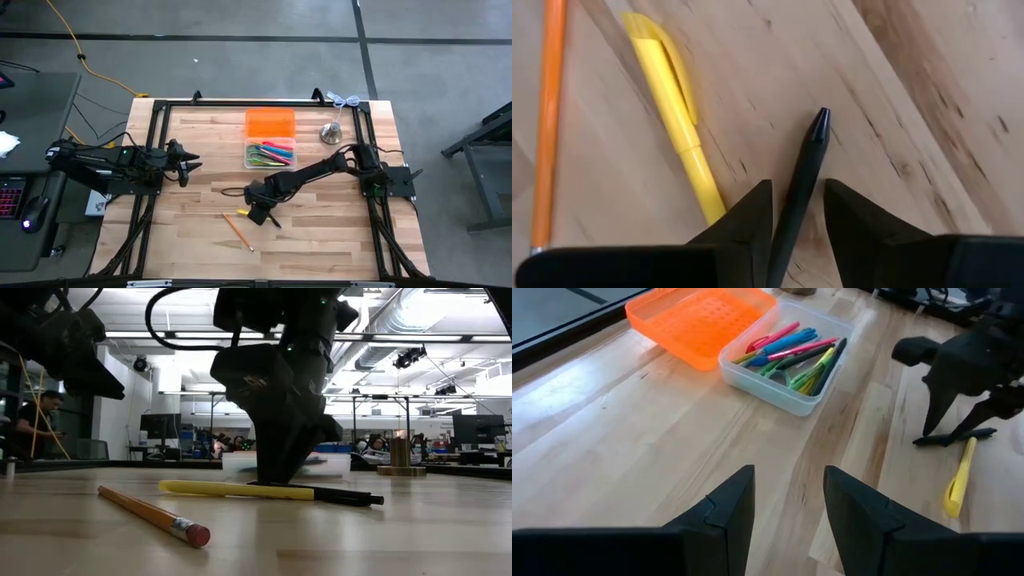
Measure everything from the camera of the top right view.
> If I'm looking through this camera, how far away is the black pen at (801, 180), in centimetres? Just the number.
8
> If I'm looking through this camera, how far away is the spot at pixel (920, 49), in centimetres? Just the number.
7
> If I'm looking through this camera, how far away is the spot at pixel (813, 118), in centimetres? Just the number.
8
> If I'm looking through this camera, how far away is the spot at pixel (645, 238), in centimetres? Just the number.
10
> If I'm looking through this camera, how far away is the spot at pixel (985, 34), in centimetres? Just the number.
6
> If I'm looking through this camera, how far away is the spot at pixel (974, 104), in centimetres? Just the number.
7
